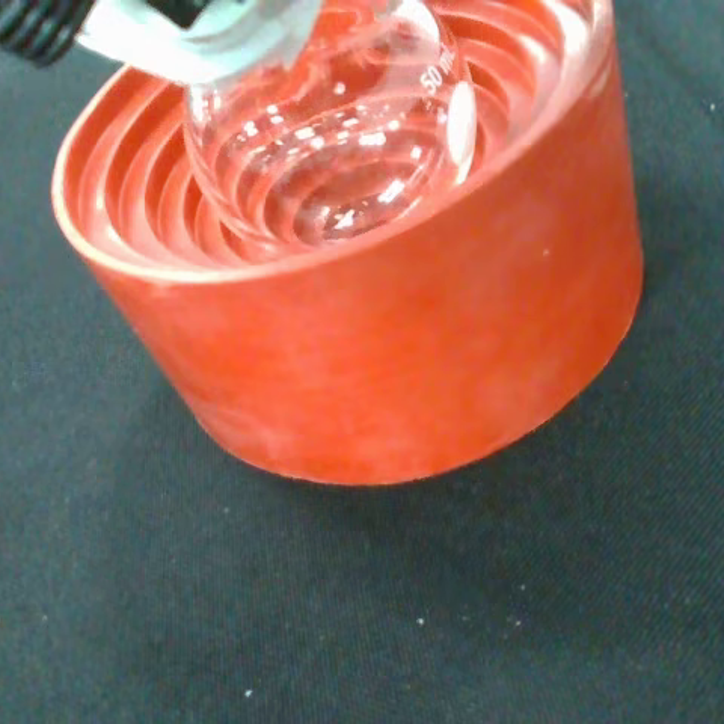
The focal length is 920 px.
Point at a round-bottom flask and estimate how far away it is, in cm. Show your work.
Pixel: (312, 151)
Edge pixels: (206, 195), (461, 54)
Apparent size = √((461 − 206)² + (195 − 54)²) = 291 px
Real size ≈ 4.9 cm
Depth = focal length × real size / apparent size = 920 × 4.9 / 291 = 15.5 cm
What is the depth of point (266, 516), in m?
0.157
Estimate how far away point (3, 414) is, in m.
0.198
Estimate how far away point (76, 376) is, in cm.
19.9
